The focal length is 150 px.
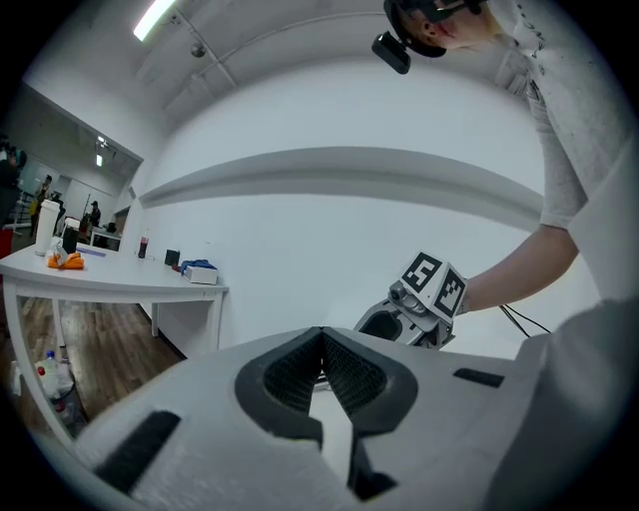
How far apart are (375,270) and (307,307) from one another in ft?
1.134

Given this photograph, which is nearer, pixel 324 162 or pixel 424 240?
pixel 424 240

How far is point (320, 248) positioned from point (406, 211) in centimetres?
44.1

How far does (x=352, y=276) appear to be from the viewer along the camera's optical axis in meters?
0.638

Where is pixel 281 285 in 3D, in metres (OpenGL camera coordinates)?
(-0.188, -0.157, -0.706)

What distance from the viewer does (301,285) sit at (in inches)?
26.91

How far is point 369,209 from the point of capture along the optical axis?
0.679 meters

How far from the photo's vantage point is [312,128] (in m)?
0.655

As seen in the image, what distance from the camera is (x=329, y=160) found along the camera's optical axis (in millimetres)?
687

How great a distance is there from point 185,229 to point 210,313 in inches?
32.19

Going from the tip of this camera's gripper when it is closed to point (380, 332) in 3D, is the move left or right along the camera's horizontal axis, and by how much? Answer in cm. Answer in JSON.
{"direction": "right", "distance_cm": 9.7}

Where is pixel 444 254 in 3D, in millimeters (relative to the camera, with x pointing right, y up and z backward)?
(554, -2, -558)

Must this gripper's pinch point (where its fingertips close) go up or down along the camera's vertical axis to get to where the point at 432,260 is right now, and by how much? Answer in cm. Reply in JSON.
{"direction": "up", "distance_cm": 4.3}

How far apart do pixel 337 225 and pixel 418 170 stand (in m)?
0.489

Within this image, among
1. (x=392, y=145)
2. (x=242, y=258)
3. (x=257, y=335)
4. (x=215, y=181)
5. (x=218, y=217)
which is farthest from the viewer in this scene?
(x=215, y=181)

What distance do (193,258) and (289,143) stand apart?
1.010 m

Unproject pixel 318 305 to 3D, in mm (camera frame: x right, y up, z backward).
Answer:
(-9, -233, -648)

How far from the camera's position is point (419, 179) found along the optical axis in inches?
25.39

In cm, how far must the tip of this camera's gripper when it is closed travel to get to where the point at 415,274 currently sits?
15.5

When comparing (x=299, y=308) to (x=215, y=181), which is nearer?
(x=299, y=308)

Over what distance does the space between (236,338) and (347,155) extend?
1119mm

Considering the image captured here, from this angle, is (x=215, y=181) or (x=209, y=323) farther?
(x=215, y=181)

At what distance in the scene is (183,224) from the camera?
1.037 m

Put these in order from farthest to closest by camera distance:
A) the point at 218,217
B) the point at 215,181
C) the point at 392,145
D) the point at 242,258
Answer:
1. the point at 215,181
2. the point at 218,217
3. the point at 242,258
4. the point at 392,145

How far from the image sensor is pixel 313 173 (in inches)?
31.05

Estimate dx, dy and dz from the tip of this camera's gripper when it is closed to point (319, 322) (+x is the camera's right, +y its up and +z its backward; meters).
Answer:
(-0.008, -0.254, -0.521)

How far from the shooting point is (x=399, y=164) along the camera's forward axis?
1.976ft
